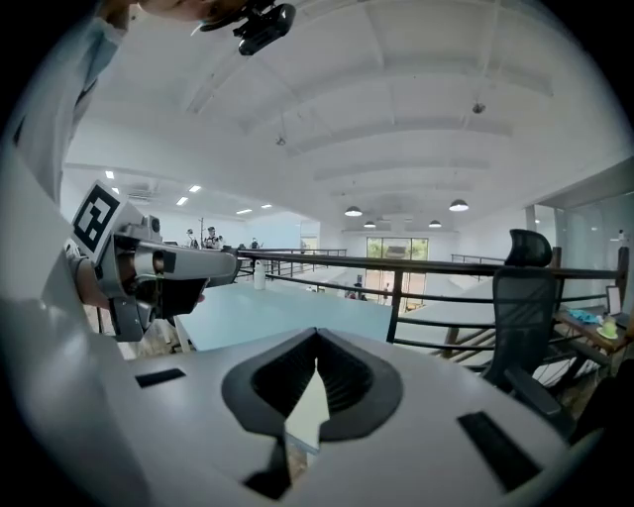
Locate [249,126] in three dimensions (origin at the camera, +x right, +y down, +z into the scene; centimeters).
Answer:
(-145.9, -272.1, 238.4)

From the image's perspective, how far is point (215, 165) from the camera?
232.0 cm

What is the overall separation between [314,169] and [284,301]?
4758 mm

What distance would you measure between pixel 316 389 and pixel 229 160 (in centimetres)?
367.9

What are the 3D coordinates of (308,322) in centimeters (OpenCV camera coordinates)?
(-4.5, 29.8, 63.3)

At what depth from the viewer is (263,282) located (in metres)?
1.080

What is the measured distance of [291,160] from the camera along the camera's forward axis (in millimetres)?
3834

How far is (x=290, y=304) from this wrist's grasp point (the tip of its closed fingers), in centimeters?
77.7

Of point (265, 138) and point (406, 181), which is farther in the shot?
point (406, 181)

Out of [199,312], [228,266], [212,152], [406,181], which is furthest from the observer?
[406,181]

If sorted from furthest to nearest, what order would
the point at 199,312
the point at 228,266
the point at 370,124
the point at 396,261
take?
the point at 370,124, the point at 396,261, the point at 199,312, the point at 228,266

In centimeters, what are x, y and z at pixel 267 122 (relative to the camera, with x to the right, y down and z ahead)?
(-100.2, -264.1, 228.8)

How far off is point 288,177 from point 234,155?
1682 mm

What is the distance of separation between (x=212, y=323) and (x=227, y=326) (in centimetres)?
7.6

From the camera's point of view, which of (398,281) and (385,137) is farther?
(385,137)

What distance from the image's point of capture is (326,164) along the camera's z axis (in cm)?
416.6

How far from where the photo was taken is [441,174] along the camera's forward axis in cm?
337.9

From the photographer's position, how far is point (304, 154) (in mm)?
3707

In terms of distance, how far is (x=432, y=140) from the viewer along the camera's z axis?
2.411 metres

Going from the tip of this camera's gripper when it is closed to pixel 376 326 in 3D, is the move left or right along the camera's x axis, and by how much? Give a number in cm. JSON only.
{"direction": "right", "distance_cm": 26.1}

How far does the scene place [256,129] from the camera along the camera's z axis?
96.14 inches

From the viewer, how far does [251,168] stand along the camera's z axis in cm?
297.7

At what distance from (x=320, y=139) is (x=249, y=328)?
409.7cm

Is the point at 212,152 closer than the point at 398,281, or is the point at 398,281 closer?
the point at 398,281

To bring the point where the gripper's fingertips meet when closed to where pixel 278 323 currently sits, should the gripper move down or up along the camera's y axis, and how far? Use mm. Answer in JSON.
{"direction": "down", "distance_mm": 241}

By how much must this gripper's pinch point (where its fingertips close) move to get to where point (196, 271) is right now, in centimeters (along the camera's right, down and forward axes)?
(-10.9, -3.8, 1.2)

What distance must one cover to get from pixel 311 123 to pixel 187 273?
3.785 m
